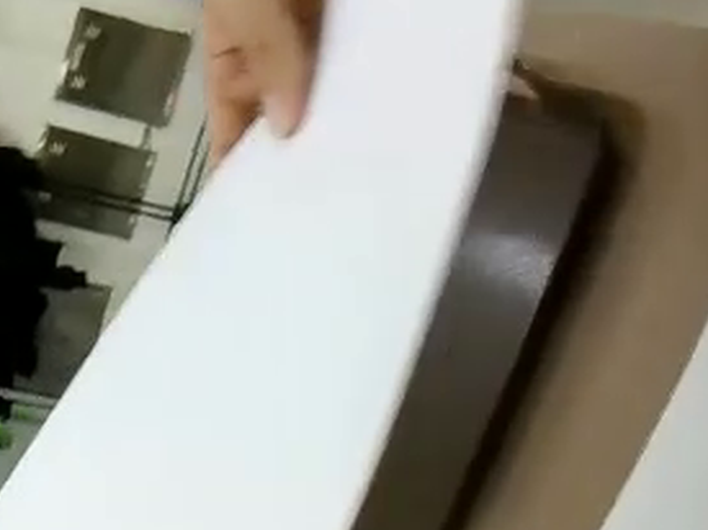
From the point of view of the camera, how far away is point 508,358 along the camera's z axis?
570 millimetres

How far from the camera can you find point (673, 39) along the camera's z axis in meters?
0.51

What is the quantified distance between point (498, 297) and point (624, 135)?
136 millimetres

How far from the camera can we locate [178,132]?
426.5cm

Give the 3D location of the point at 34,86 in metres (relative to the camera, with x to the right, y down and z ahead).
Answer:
(-1.402, -0.832, 3.958)

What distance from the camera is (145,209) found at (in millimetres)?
4310

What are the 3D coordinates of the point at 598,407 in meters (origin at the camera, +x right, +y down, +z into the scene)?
(0.135, 0.075, 0.493)

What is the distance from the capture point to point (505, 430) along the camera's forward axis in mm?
554

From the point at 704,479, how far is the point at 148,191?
407.3 centimetres

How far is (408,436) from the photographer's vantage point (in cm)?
65.6

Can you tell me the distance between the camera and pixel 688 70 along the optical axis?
19.31 inches

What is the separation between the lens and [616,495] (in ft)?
1.51

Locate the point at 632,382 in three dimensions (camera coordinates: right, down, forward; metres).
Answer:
(0.148, 0.058, 0.476)

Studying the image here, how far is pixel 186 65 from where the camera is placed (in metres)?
4.19
